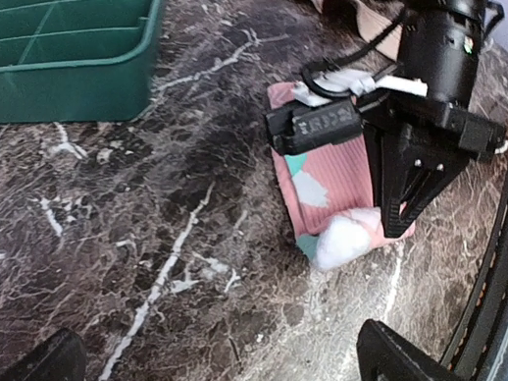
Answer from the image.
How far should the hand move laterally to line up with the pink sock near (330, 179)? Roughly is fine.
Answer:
9 centimeters right.
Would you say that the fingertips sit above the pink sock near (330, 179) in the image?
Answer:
No.
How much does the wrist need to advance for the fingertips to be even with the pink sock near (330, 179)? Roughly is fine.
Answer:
About 17 centimeters.
